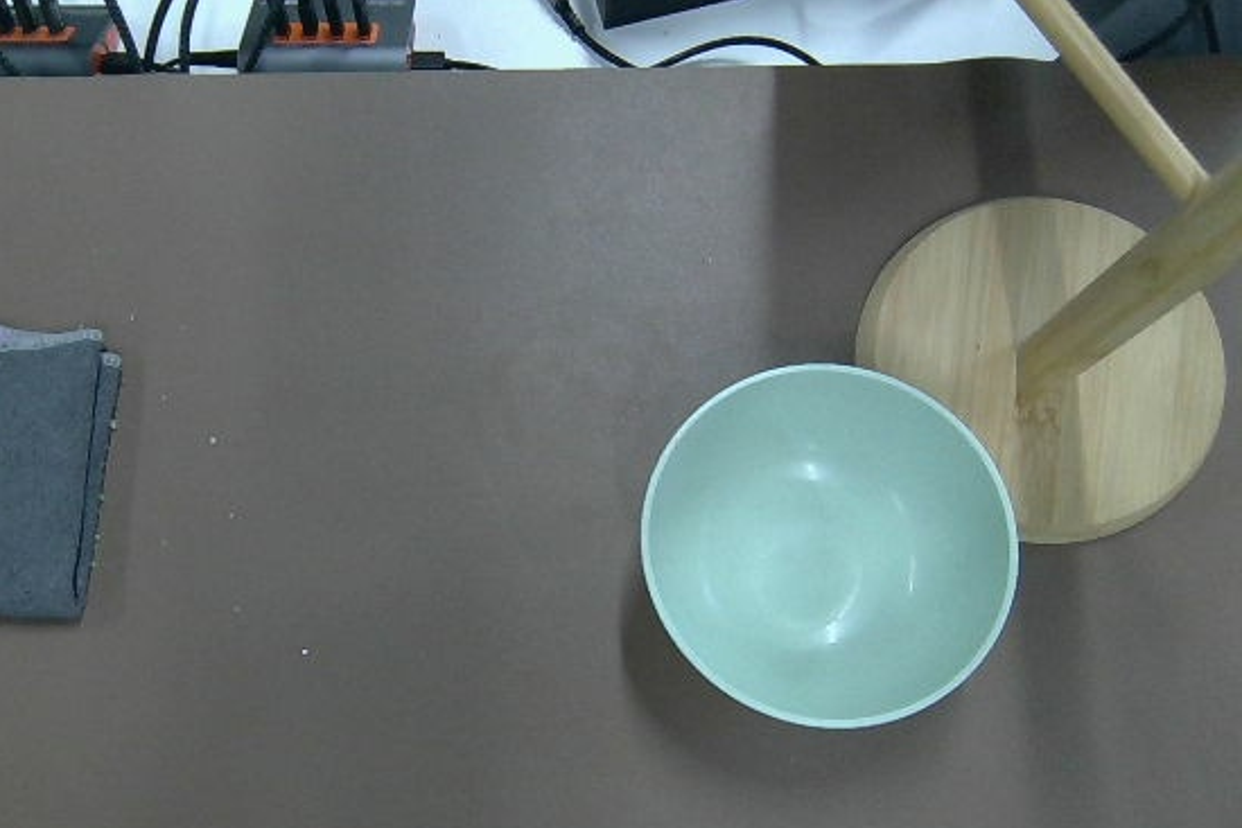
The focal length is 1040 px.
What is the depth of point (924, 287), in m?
0.44
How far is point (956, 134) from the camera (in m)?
0.47
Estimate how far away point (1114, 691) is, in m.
0.42
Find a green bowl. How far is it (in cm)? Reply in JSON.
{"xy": [827, 524], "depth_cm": 42.2}
